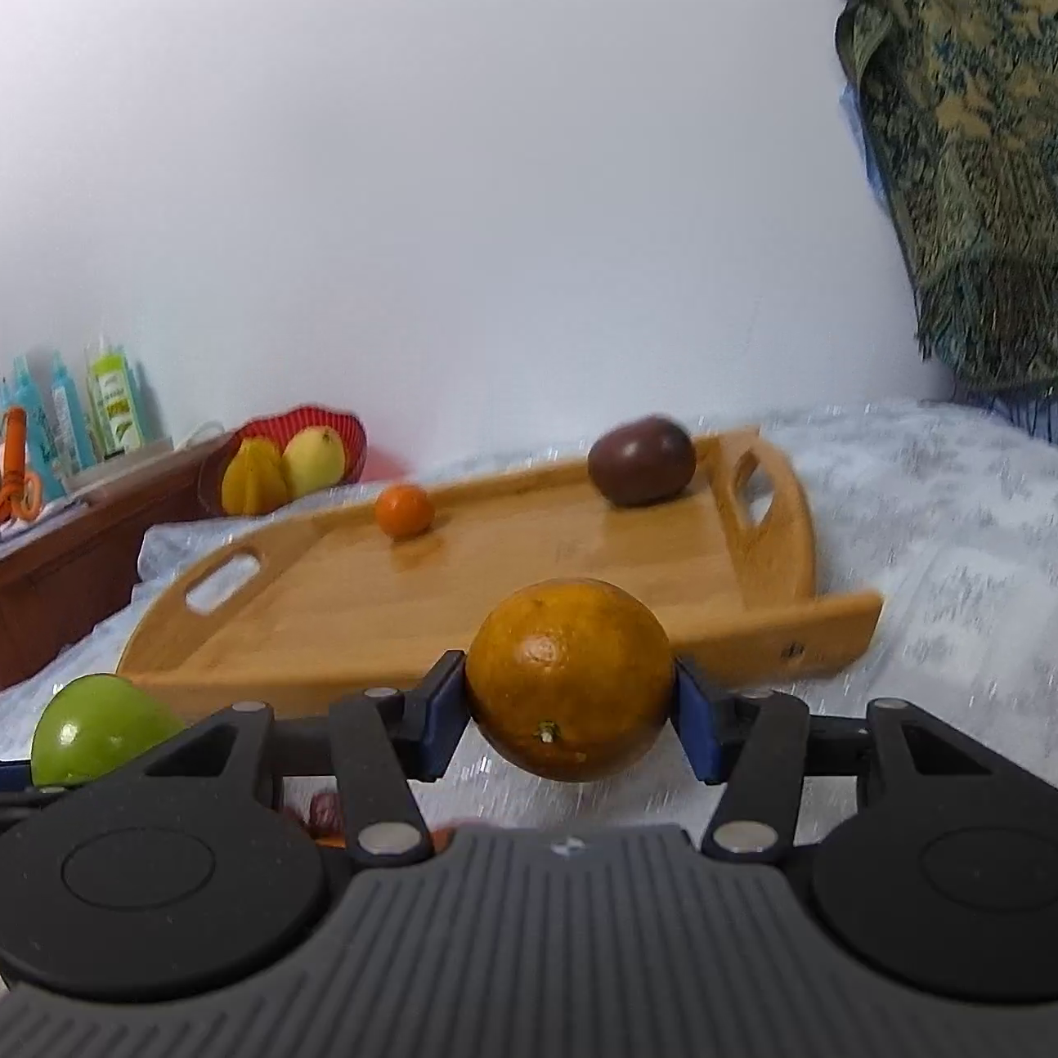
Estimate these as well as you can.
20 mm: is the large orange near (570, 668) wider than that? Write 1 for yes and 0 for no. 1
Give me the range from the camera to the large orange near (570, 668). approx. 114 mm
Work out how far the large orange near (570, 668) is from the green apple near (97, 724). approx. 136 mm
